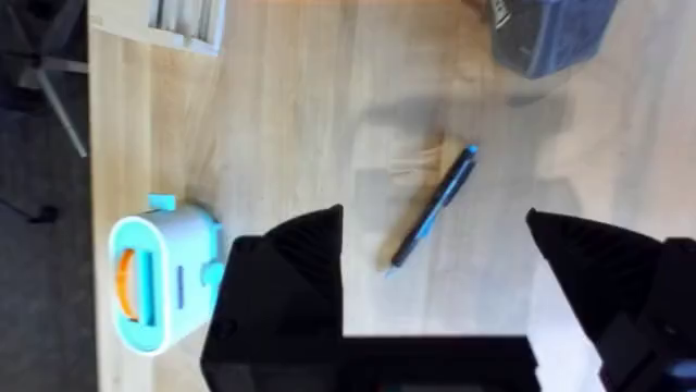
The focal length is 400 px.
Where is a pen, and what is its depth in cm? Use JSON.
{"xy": [462, 167], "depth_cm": 34.7}
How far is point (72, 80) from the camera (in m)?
1.495
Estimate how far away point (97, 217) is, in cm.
50.2
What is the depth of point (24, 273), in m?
1.814
